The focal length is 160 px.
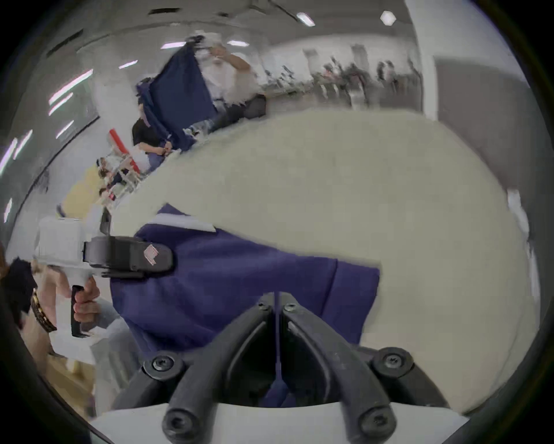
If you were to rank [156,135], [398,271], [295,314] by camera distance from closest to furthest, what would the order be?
[295,314], [398,271], [156,135]

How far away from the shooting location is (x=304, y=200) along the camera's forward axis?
1.039ft

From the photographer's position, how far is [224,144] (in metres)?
0.744

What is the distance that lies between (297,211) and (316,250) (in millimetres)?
90

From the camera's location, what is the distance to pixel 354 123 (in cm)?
54.7

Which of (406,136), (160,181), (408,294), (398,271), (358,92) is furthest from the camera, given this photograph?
(358,92)

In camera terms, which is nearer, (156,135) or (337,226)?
(337,226)

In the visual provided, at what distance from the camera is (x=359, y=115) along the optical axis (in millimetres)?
625

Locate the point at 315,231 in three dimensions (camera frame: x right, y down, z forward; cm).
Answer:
(6.2, 1.5, 26.3)

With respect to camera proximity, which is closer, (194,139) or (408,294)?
(408,294)

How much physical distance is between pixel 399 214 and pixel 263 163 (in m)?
0.378

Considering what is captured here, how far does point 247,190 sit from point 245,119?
46.29 inches

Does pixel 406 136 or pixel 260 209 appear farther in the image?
pixel 406 136

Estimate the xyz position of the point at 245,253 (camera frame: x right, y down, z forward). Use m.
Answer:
(-0.051, 0.049, 0.256)

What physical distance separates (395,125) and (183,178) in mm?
896

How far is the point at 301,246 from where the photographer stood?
0.251 metres

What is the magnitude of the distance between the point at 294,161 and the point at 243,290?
0.356 m

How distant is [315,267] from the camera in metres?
0.197

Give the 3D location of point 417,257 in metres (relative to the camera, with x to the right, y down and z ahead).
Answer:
(0.207, 0.052, 0.179)

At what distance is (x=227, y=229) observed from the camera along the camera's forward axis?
32.0cm

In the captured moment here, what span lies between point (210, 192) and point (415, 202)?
49.6cm

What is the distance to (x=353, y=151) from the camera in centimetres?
39.6

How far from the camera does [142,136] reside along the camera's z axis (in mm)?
1275
